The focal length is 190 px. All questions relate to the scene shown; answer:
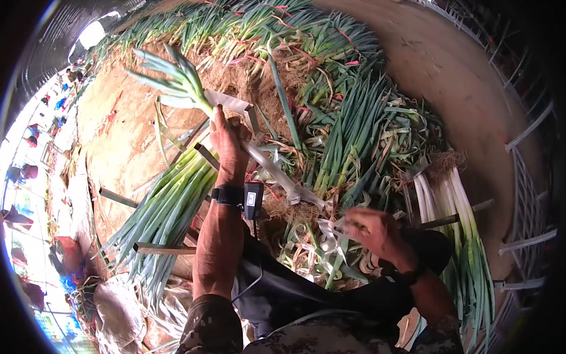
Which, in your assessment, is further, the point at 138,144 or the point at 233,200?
the point at 138,144

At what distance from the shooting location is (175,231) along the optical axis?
55.9 centimetres

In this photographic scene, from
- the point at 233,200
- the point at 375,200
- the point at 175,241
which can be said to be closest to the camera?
the point at 233,200

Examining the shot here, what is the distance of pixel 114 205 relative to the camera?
36.97 inches

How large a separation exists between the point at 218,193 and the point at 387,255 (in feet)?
1.10

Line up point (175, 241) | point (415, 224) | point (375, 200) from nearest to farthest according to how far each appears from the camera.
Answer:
point (175, 241) < point (415, 224) < point (375, 200)

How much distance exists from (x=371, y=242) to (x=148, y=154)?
4.565 feet

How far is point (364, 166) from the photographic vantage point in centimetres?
84.3

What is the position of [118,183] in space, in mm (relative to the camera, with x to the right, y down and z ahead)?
(-1283, 50, 1018)

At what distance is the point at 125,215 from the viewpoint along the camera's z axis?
0.91 m

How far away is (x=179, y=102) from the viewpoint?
0.40m

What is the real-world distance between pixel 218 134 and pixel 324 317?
481 millimetres

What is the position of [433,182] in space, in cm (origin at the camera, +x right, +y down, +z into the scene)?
(66.7, 2.6, 62.1)

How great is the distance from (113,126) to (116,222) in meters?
1.06

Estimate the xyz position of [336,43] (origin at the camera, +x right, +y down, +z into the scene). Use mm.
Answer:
(320, -795, 863)

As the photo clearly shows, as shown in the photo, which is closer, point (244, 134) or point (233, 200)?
point (233, 200)

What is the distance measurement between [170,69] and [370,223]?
23.61 inches

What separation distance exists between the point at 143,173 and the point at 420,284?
146.0 centimetres

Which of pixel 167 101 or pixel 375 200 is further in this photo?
pixel 375 200

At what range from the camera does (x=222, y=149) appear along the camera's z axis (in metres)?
0.35

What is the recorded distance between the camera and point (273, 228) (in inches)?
32.82

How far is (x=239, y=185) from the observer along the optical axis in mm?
346

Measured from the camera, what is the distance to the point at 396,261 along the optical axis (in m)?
0.27
